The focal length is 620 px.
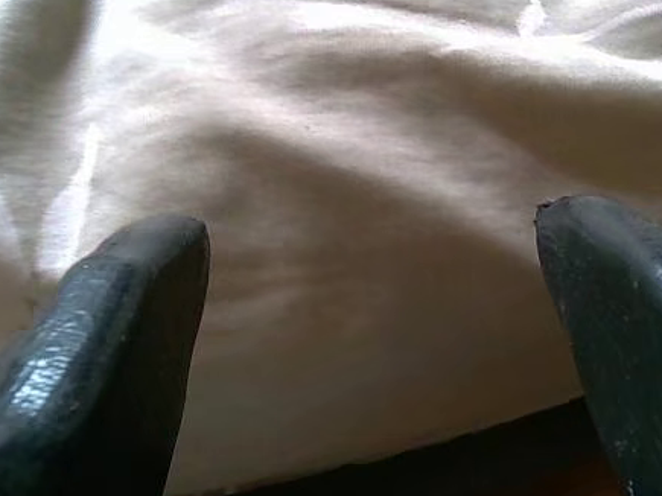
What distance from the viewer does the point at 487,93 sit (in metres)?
0.16

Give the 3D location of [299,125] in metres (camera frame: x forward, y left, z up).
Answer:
(0.156, 0.008, 0.031)

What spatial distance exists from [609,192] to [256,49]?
10.5 centimetres

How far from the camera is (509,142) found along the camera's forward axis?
6.26 inches

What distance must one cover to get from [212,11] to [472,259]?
3.92 inches

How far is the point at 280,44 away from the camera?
164mm

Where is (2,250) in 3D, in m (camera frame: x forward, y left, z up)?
(0.153, 0.079, 0.000)

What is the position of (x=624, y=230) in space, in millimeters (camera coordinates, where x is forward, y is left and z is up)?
(78, -38, 2)

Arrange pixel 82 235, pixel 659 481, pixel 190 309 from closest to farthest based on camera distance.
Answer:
1. pixel 659 481
2. pixel 190 309
3. pixel 82 235

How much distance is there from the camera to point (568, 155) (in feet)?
0.53

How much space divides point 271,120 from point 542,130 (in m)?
0.07

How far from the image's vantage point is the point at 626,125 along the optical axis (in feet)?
0.53

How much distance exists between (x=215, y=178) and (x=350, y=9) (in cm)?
6.1

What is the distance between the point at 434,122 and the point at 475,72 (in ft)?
0.06

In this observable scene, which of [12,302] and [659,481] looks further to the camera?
[12,302]

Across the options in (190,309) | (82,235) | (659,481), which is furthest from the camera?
(82,235)

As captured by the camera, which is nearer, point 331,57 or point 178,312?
point 178,312

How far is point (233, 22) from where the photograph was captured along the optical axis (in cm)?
16.8

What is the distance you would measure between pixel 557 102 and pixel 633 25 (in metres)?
0.04

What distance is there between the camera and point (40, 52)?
16.7 centimetres

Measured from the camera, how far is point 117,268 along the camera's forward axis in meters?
0.07

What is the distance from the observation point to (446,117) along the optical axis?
158mm

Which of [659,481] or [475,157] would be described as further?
[475,157]
